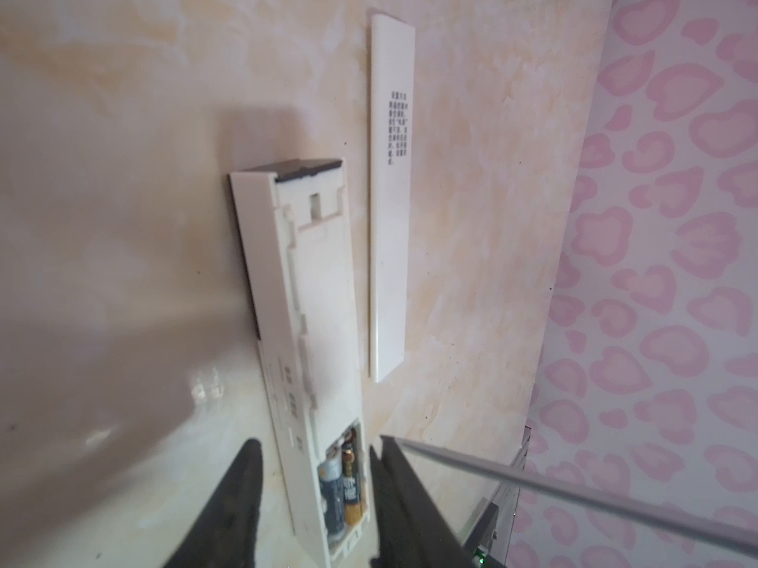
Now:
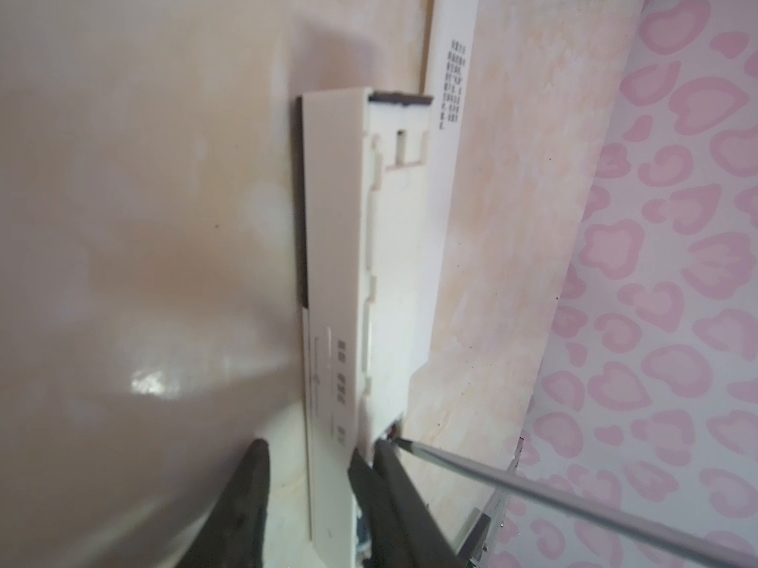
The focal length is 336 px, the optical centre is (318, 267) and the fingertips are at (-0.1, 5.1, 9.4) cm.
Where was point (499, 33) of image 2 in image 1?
[445, 69]
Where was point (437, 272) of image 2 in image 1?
[403, 282]
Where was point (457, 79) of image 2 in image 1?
[401, 121]
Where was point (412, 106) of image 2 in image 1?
[321, 173]
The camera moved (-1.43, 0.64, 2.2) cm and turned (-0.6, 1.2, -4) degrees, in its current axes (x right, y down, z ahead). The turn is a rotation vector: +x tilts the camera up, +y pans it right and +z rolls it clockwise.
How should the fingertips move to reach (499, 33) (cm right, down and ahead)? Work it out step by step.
Same point in image 1: (445, 69)
Lens distortion: small
Corrected for the turn = (445, 69) rotated by (0.6, -1.2, 4) degrees = (451, 75)
Parallax in x = 451 - 499 = -48 px
Pixels from centre = 451 - 318 = 133 px
Depth = (focal length × move right - pixels from centre × move ahead) / parallax = (336 × (-1.43) - 133 × 2.2) / (-48) = (-480.48 - 292.6) / (-48) = -773.08 / (-48) = 16.1 cm
Right of the camera ≈ 8.7 cm
Down from the camera ≈ -10.5 cm
From the fingertips = (right, down, depth) - fingertips = (8.7, -10.5, 16.1) - (-0.1, 5.1, 9.4) = (8.8, -15.6, 6.7) cm
Would closing now pinch that exact spot? no
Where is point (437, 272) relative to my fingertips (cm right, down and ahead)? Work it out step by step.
Same point in image 1: (403, 282)
Lens distortion: small
Corrected for the turn = (403, 282) rotated by (0.6, -1.2, 4) degrees = (394, 284)
Parallax in x = 394 - 437 = -43 px
Pixels from centre = 394 - 318 = 76 px
Depth = (focal length × move right - pixels from centre × move ahead) / parallax = (336 × (-1.43) - 76 × 2.2) / (-43) = (-480.48 - 167.2) / (-43) = -647.68 / (-43) = 15.1 cm
Right of the camera = (x - centre x) × depth / focal length = (437 - 318) × 15.1 / 336 = 5.3 cm
Down from the camera = (y - centre y) × depth / focal length = (272 - 267) × 15.1 / 336 = 0.2 cm
From the fingertips = (right, down, depth) - fingertips = (5.3, 0.2, 15.1) - (-0.1, 5.1, 9.4) = (5.4, -4.9, 5.7) cm
Would closing now pinch that exact spot? no
